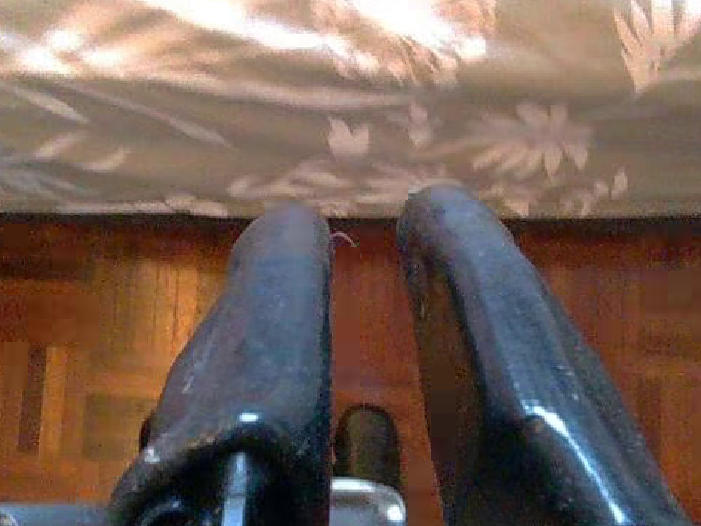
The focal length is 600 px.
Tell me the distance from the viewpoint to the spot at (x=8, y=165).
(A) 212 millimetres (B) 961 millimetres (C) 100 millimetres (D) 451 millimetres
(D)
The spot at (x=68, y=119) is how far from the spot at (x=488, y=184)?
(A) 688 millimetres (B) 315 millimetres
(B)
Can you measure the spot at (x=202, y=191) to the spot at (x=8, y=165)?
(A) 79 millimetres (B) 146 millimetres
(B)
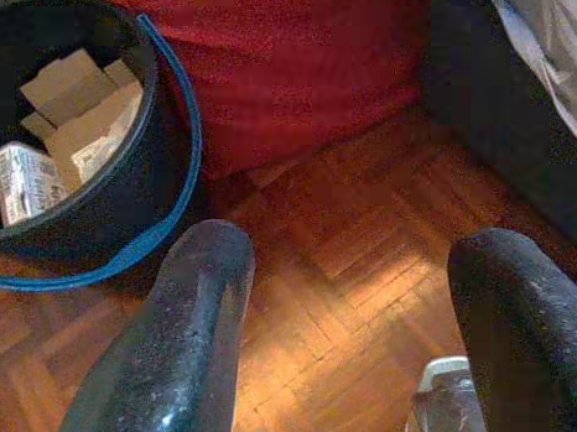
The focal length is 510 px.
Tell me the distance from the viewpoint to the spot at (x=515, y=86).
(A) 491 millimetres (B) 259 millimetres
(A)
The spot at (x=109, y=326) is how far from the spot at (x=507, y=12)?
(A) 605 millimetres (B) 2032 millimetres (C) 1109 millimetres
(A)
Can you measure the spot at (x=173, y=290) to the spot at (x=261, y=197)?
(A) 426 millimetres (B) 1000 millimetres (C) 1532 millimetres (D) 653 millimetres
(D)
